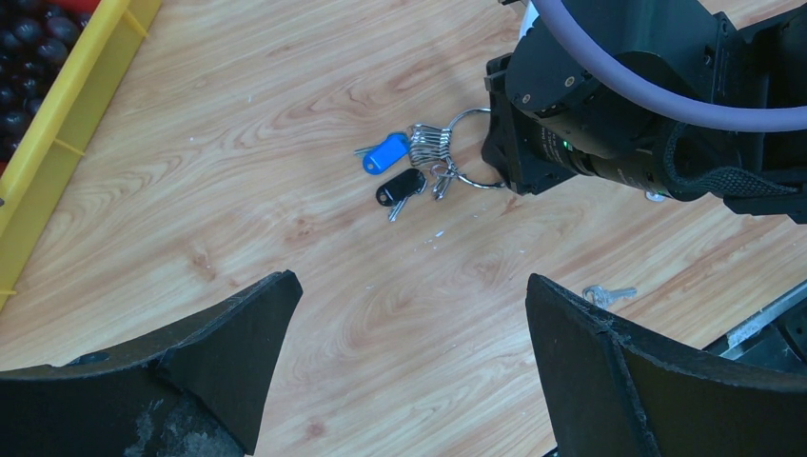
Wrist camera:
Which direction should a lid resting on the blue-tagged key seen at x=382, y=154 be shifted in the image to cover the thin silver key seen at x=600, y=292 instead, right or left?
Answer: right
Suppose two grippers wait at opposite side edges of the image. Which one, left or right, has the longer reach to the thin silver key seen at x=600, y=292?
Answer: left
